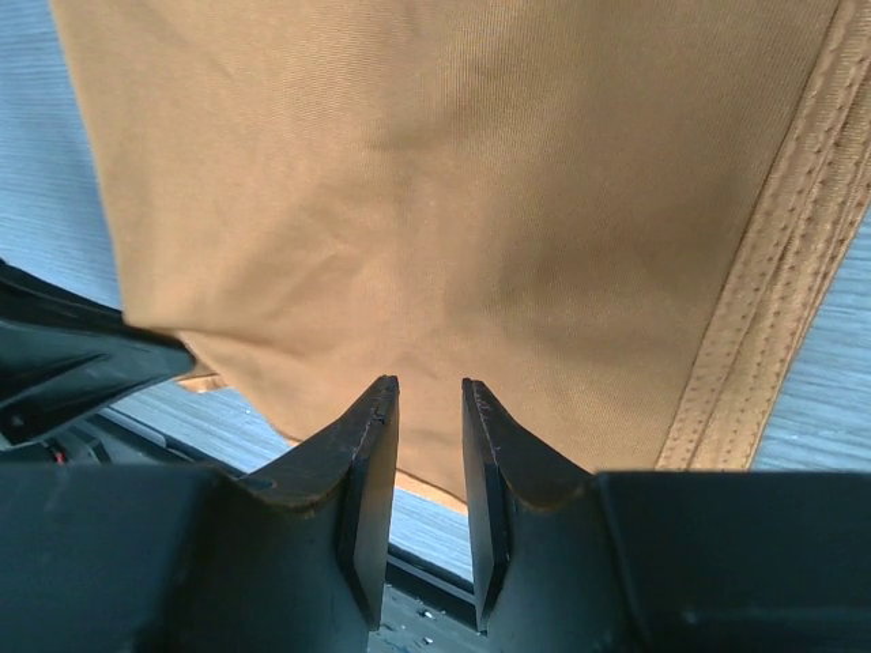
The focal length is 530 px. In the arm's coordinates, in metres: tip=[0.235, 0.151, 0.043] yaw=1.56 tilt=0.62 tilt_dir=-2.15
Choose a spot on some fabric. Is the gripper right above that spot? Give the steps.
Fabric: pixel (588, 207)
Where the gripper would land: (479, 338)
Gap right in the picture: about 0.029 m
Gap up in the picture: about 0.049 m
Picture right, in the arm's axes = (cos(yaw), sin(yaw)) = (cos(1.56), sin(1.56)) = (0.011, 1.000)
Picture up, in the arm's axes = (-sin(yaw), cos(yaw)) = (-1.000, 0.011)
Move = gap right * picture right + gap up * picture up = 0.029 * (0.011, 1.000) + 0.049 * (-1.000, 0.011) = (-0.049, 0.030) m
Goal = tip + move = (0.235, 0.151) + (-0.049, 0.030) = (0.186, 0.181) m
Length of the move = sqrt((-0.049)^2 + 0.030^2) = 0.057 m
Lined up (within 0.02 m)? 0.057 >= 0.02, so no
